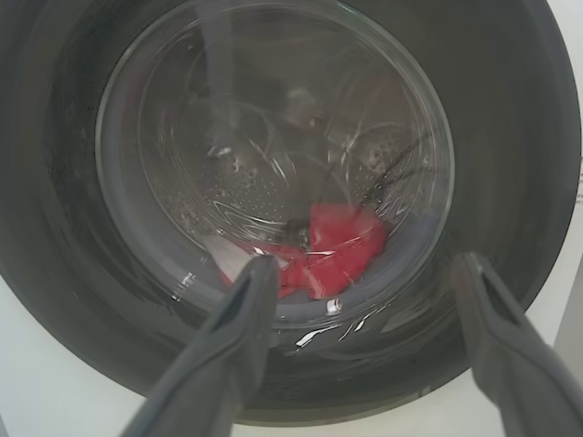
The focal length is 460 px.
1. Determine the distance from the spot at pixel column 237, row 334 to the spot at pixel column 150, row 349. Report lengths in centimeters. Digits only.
38.6
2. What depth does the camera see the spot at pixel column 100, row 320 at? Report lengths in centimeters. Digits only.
42.7
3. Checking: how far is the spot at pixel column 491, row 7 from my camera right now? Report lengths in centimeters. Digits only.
29.2
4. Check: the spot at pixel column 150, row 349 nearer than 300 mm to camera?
no
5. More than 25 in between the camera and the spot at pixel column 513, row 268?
no
